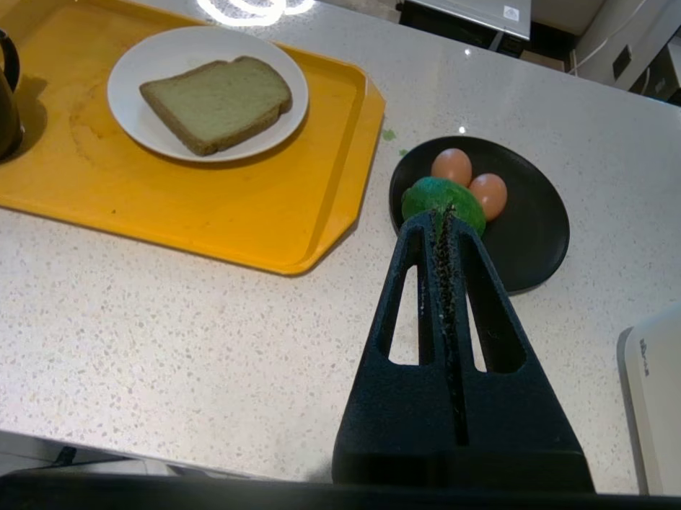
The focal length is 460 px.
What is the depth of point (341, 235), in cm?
46.0
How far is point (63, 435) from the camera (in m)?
0.332
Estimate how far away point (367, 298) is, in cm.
43.4
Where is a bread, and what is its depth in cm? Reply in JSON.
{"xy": [221, 101], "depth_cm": 48.3}
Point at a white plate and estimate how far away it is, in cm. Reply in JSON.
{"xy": [176, 50], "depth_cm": 51.6}
